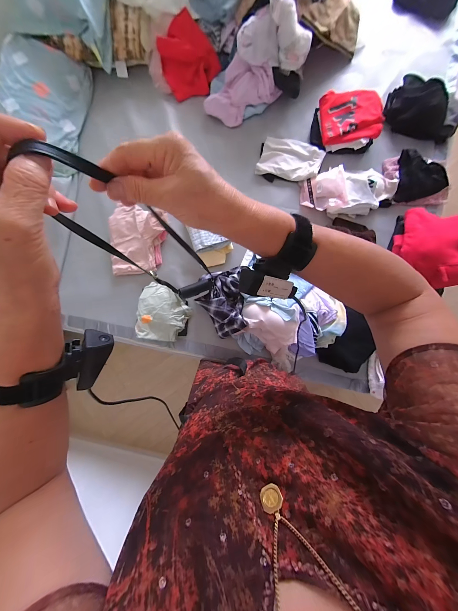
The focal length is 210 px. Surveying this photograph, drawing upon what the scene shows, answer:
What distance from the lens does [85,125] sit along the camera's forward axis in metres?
1.014

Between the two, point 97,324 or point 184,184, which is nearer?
point 184,184

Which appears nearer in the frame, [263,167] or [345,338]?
[345,338]

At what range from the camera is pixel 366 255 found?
0.230 metres

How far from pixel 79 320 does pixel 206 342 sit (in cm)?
58.2

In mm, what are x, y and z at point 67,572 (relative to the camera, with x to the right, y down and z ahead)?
(-141, 234, 188)

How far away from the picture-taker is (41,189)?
0.144m

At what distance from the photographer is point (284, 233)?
0.210m

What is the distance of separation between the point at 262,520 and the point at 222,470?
54 mm

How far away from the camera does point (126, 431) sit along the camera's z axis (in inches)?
57.22

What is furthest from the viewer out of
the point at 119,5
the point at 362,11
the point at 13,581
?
the point at 362,11

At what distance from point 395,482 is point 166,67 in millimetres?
1471

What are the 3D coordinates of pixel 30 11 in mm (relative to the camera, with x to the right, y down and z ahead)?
(-776, -1152, 839)

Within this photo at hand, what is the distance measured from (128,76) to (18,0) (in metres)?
0.391

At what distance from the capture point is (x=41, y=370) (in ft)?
0.625

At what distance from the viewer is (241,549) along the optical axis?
0.584 ft

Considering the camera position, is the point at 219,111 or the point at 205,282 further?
the point at 219,111

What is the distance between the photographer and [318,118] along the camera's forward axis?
911 millimetres

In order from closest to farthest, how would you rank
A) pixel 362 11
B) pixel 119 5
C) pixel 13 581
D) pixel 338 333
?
pixel 13 581
pixel 338 333
pixel 119 5
pixel 362 11

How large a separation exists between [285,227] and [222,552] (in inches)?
11.29

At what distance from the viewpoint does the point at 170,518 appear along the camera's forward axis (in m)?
0.210

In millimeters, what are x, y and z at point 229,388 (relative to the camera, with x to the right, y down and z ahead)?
(1, 153, 394)

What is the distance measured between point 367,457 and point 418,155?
3.987 feet
